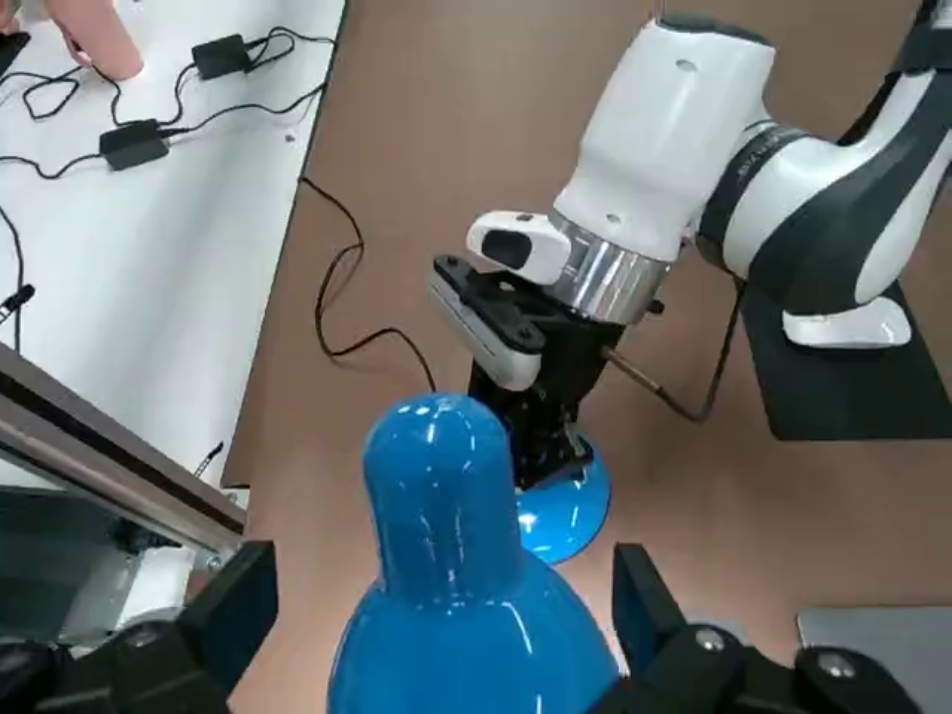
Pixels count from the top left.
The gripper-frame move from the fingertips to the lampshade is 0.5 cm to the right, 2.8 cm down and 1.1 cm forward.
